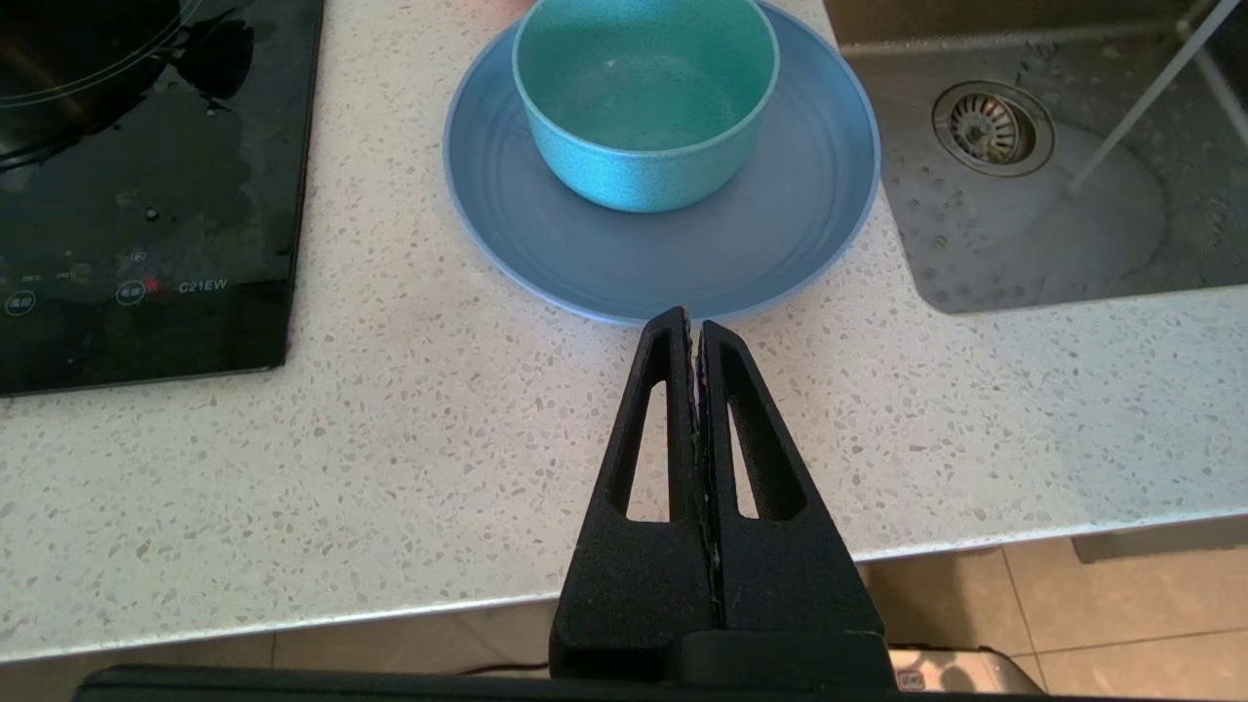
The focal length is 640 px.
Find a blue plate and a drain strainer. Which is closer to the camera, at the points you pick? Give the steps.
Blue plate: pixel (717, 256), depth ≈ 29.6 cm
Drain strainer: pixel (990, 120), depth ≈ 34.4 cm
Compare the depths: 29.6 < 34.4
Closer: blue plate
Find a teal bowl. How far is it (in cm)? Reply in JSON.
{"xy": [643, 74], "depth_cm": 32.8}
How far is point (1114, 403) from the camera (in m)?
0.283
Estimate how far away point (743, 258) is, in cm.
29.4
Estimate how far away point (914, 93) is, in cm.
35.1
